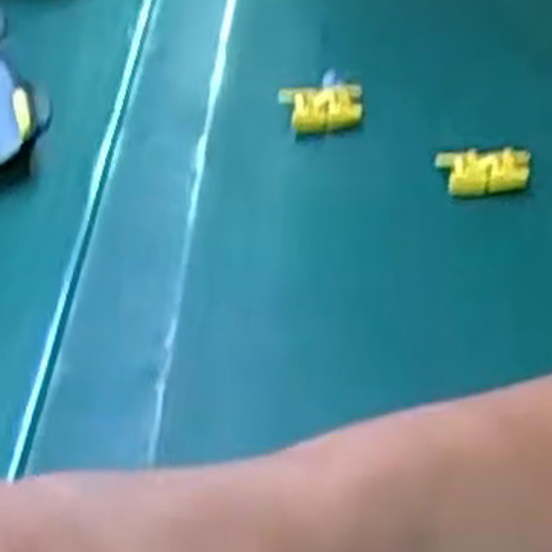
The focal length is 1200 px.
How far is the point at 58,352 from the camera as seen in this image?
0.52m

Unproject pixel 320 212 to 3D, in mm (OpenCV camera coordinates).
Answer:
(21, -31, 591)

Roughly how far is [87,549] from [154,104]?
405 mm

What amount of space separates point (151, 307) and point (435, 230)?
0.489ft

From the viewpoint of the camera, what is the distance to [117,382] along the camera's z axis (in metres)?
0.50

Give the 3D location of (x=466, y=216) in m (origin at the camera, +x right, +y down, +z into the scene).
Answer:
(0.091, -0.028, 0.589)

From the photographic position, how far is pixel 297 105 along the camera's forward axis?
0.63m

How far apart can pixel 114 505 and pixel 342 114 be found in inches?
15.10

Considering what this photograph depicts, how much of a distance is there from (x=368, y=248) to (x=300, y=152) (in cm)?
5.9

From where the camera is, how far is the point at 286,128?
629 mm

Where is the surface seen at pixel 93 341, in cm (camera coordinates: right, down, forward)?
(-7.9, 2.8, 51.5)

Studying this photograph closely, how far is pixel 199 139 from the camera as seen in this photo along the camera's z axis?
0.65 meters

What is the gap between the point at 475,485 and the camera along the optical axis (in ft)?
1.05

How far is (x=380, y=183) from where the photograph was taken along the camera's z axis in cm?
59.1

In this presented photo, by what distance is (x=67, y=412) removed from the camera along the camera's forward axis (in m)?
0.49

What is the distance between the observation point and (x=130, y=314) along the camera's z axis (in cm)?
52.7

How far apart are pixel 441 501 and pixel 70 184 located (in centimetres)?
41.1

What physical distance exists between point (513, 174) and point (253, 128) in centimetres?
13.5

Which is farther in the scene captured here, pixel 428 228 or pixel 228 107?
pixel 228 107
